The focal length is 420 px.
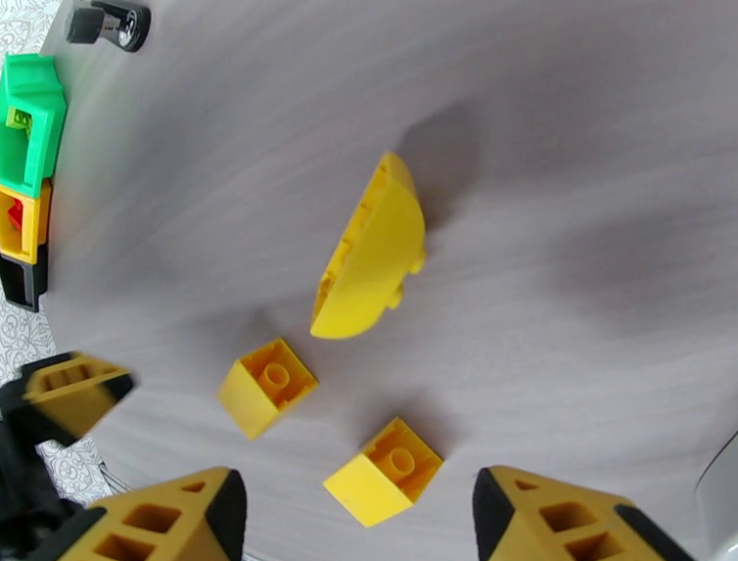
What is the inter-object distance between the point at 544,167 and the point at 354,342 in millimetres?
110

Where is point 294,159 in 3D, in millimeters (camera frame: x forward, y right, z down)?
(177, -33, -54)

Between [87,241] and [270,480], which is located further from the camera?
[87,241]

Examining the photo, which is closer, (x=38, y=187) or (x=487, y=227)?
(x=487, y=227)

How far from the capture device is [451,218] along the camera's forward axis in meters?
0.15

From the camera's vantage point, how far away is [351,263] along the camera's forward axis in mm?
131

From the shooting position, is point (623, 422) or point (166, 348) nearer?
point (623, 422)

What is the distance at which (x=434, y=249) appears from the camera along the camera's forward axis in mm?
154

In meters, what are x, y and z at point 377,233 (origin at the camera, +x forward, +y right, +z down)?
(0.125, 0.002, -0.014)

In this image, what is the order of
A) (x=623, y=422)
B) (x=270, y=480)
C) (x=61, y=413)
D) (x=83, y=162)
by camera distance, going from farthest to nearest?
(x=83, y=162)
(x=270, y=480)
(x=61, y=413)
(x=623, y=422)

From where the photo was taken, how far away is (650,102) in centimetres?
9.8

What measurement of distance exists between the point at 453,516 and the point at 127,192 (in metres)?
0.30

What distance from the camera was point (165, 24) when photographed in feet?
0.67

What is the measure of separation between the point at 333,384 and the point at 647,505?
0.16m

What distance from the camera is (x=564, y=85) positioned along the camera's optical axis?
11.3cm

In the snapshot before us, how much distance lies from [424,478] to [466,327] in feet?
0.23

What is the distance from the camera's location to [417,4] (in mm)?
129

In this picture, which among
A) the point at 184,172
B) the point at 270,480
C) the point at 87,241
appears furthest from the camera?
the point at 87,241

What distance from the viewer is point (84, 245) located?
346 mm

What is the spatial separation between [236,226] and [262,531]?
0.832ft

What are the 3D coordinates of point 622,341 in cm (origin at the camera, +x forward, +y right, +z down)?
(12.3, 8.9, 2.1)

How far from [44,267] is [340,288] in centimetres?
57.2

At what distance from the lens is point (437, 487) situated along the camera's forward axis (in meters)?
0.18
